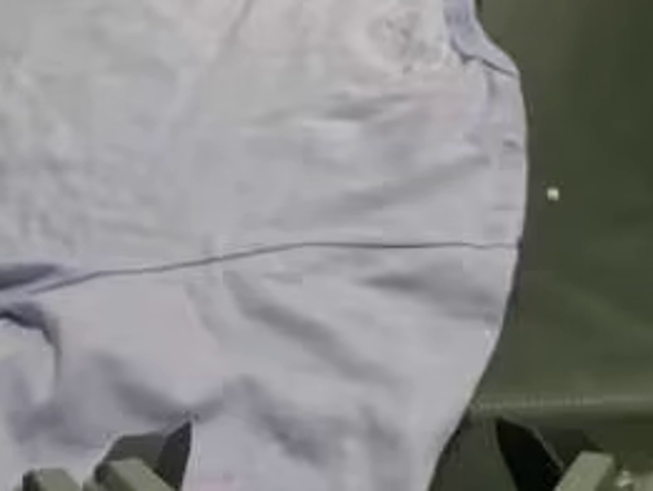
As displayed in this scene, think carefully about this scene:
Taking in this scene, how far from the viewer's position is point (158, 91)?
0.405 metres

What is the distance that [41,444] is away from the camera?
0.261 m

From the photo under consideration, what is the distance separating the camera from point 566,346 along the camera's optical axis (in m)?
0.278

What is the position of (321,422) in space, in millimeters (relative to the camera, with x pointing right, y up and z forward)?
(-2, -55, 260)

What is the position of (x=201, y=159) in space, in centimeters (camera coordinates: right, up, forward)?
(-5.5, 3.8, 36.2)

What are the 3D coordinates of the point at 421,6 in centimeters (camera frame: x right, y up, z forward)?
(5.1, 12.9, 44.7)

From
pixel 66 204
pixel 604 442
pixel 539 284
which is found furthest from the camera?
pixel 66 204

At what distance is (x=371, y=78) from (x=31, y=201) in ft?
0.550

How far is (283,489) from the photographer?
0.805 ft

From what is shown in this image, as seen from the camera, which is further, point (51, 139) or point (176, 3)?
point (176, 3)

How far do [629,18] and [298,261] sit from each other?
0.237 meters

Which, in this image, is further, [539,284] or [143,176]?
[143,176]

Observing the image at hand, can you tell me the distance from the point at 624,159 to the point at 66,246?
0.232 metres

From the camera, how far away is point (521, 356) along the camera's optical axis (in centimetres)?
27.6

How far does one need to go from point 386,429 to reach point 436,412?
0.017 m

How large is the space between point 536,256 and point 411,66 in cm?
13.7

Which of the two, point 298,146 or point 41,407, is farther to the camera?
point 298,146

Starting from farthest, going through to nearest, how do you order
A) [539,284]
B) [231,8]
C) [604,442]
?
[231,8], [539,284], [604,442]

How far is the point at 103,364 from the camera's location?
0.279m

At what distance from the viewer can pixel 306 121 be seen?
14.80 inches

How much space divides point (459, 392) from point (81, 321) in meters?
0.134

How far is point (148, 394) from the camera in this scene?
0.882 feet

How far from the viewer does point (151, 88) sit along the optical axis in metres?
0.408
